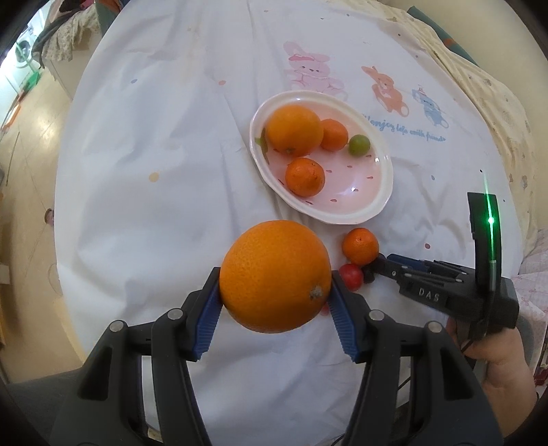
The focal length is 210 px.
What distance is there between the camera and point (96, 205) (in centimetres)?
15.3

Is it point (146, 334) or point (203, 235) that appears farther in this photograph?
point (203, 235)

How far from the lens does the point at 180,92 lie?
21.2 cm

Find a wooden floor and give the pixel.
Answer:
(24,144)

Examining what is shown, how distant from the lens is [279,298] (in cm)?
8.3

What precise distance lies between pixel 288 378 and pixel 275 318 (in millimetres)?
133

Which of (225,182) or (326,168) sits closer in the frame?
(225,182)

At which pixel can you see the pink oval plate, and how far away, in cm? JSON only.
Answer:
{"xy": [373, 206], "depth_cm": 23.6}

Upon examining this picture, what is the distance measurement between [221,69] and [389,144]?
11.28 inches

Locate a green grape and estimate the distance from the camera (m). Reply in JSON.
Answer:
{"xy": [359, 144], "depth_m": 0.259}

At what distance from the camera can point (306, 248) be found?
0.309ft

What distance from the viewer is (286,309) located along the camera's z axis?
0.084 meters

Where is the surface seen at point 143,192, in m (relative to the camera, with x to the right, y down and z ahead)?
(-0.124, -0.026, 0.169)

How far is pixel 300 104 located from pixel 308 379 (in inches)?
13.19

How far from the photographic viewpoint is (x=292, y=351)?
0.178 meters

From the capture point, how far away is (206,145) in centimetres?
20.7

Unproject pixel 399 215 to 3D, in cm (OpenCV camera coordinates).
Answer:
(17.7, -0.7, 26.4)

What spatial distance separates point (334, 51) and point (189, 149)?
380mm

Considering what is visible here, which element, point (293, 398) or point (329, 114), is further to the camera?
point (329, 114)

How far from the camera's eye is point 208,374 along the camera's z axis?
145mm
